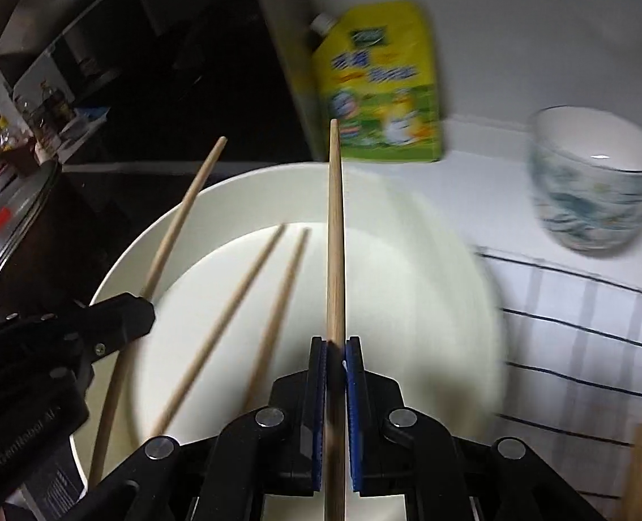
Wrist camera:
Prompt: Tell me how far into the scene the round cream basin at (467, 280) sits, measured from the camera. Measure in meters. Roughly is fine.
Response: 0.18 meters

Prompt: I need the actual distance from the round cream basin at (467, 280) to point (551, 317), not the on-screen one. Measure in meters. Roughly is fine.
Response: 0.09 meters

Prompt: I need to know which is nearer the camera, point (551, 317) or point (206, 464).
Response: Point (206, 464)

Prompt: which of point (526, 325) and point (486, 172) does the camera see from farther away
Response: Point (486, 172)

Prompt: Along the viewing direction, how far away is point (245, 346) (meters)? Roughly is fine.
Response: 0.24 meters

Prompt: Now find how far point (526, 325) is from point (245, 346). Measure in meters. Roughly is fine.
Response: 0.21 meters

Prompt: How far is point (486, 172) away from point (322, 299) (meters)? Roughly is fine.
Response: 0.22 meters

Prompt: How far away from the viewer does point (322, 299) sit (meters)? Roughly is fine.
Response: 0.25 meters

